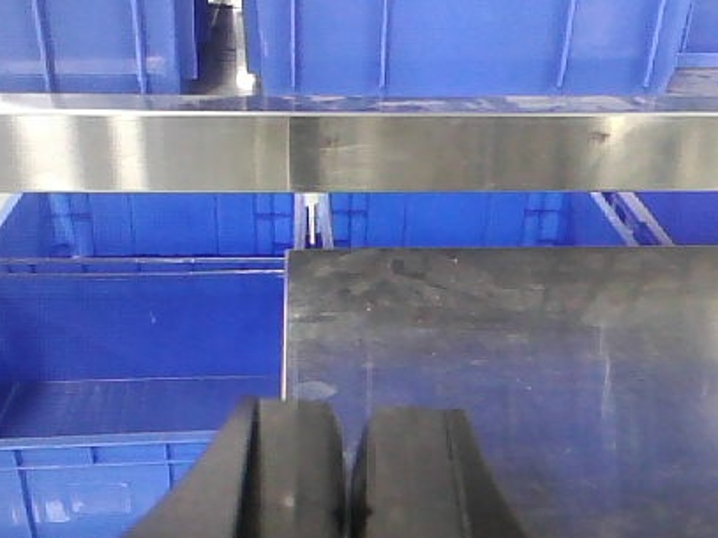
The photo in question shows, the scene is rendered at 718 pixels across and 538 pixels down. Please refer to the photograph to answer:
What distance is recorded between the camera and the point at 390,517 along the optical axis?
0.09m

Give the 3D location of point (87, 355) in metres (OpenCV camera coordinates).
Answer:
(-0.367, 0.117, 1.165)

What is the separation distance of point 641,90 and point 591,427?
0.30 meters

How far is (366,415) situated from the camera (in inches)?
17.69

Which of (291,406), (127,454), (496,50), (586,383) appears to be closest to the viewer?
(291,406)

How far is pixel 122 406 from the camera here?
1.14m

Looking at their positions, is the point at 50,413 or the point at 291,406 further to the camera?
the point at 50,413

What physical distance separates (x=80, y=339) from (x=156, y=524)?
1128 mm

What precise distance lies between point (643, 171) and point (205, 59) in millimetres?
349

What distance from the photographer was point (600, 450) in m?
0.45

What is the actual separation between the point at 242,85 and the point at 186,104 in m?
0.06

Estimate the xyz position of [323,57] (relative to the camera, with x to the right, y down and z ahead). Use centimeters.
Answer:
(-2.6, -15.4, 63.2)

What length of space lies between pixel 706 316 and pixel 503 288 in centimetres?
12.7

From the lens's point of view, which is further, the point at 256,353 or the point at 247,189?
the point at 256,353

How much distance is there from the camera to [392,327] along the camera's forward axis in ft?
1.79

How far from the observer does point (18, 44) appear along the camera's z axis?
0.60 metres

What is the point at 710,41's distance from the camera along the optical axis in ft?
2.44

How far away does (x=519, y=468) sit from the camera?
1.426 feet

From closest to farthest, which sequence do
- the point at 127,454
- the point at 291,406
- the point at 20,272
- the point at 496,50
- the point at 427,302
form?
the point at 291,406
the point at 427,302
the point at 496,50
the point at 127,454
the point at 20,272

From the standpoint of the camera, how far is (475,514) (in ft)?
0.30

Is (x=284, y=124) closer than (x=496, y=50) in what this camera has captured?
Yes

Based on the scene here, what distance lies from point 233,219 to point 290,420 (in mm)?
1401

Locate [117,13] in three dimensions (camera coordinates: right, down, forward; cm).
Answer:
(-16.7, -17.7, 59.8)
